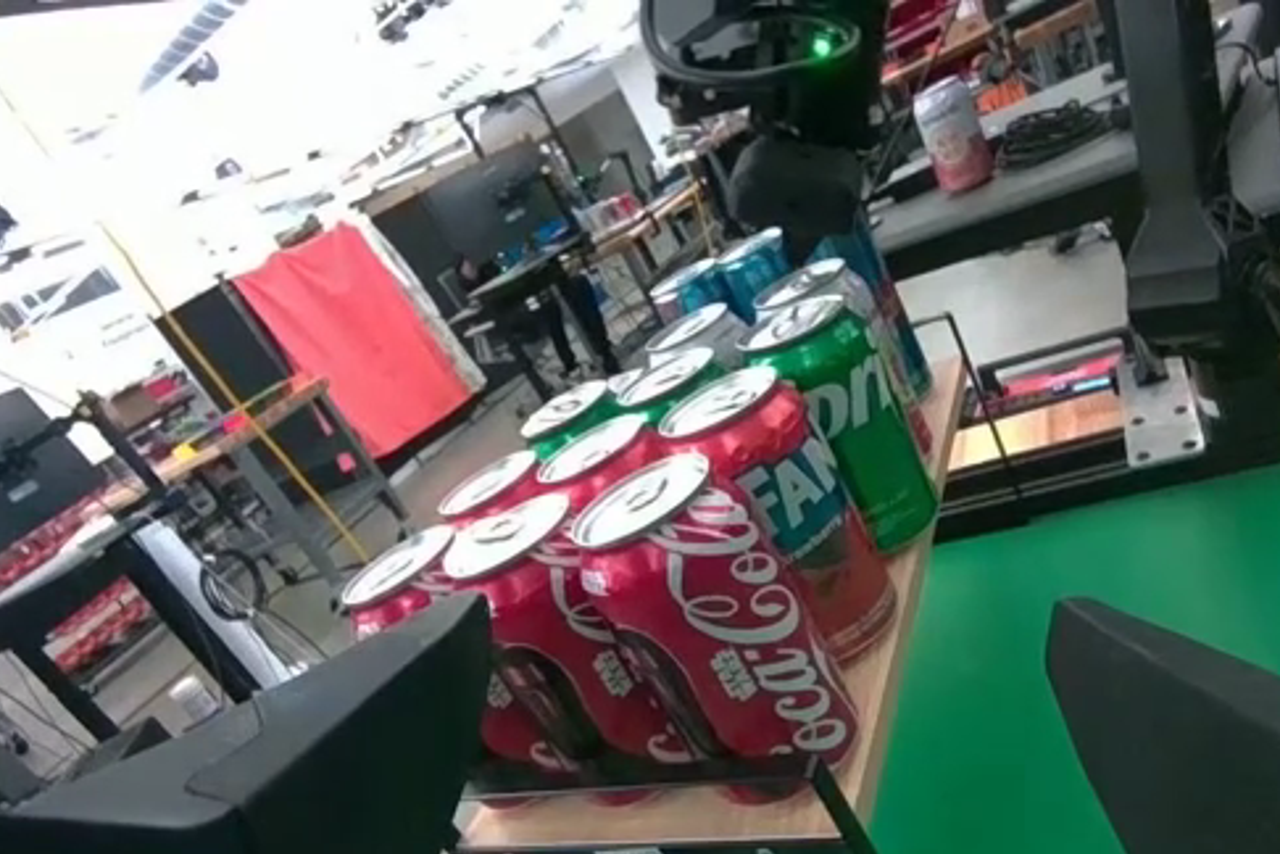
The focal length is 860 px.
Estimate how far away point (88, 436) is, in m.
3.101
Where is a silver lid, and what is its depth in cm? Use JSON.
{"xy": [504, 536], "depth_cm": 32.1}
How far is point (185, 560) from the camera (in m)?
3.157
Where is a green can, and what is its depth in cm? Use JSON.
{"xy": [812, 341], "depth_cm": 37.6}
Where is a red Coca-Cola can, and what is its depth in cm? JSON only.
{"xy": [691, 581], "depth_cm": 27.1}
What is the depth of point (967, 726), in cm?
50.8
